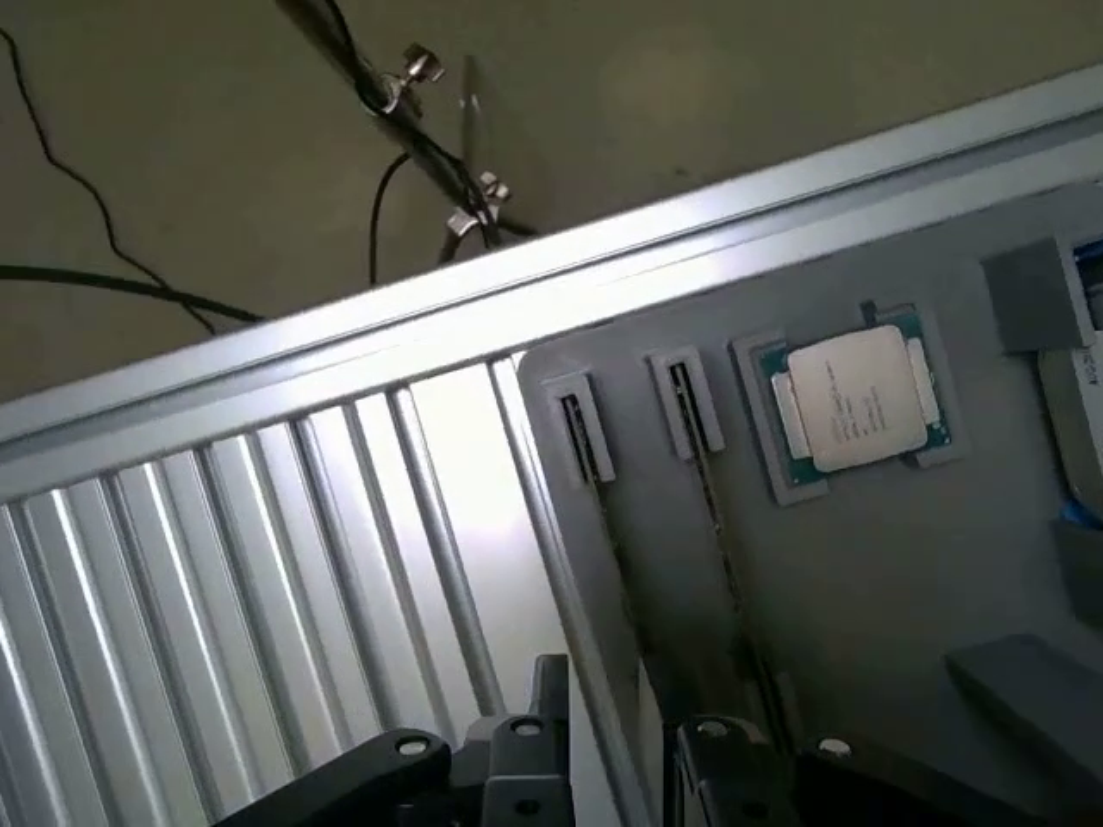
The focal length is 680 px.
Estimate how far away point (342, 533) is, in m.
0.263
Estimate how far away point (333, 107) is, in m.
1.097
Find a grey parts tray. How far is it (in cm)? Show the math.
Location: (914, 564)
Edge pixels: (552, 497), (1062, 497)
Apparent size = 1062 − 552 = 510 px
Real size ≈ 17.3 cm
Distance from the camera = focal length × real size / apparent size = 680 × 17.3 / 510 = 23.1 cm
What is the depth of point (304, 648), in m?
0.263
